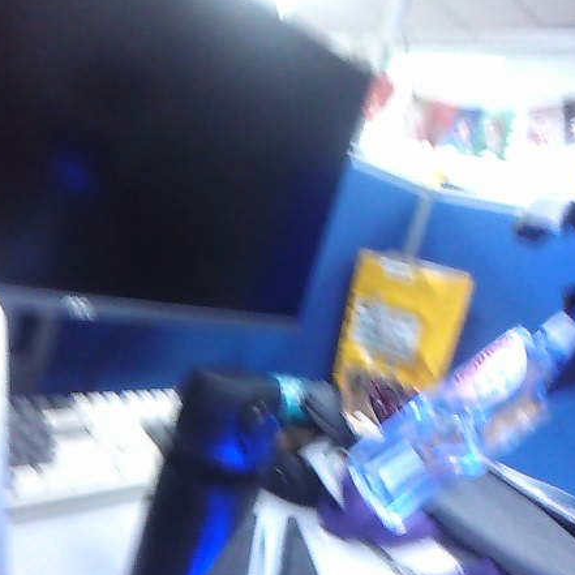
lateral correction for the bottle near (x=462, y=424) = right
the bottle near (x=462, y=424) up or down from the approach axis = down
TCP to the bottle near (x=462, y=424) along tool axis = 23.3 centimeters
